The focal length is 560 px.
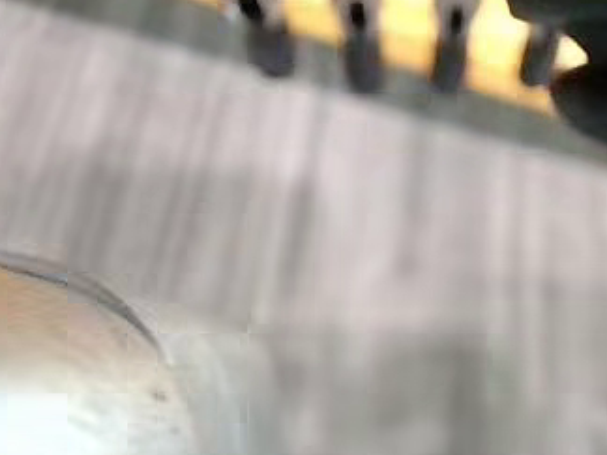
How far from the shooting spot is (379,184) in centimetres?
57.1

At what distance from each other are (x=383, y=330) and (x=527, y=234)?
7.88 inches

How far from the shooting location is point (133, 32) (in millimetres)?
560

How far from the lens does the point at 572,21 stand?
0.06 metres

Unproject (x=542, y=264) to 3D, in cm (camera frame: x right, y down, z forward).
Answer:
(26.1, 4.2, 58.7)

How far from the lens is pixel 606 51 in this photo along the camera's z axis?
2.35 inches

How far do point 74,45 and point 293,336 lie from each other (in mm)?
332

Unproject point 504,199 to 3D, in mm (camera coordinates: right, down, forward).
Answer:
(224, -30, 598)

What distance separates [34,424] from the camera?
0.13 meters

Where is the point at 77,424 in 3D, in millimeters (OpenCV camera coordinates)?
(-50, 44, 138)

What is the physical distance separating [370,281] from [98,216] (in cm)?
24.7

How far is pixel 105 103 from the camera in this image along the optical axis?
0.54 meters

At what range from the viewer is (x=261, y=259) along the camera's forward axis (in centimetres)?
52.8

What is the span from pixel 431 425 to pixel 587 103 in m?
0.51

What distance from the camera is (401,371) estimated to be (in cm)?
52.7

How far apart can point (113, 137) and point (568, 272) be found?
1.580 feet

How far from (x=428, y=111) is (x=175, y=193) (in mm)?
280

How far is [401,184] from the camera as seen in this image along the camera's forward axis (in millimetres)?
576
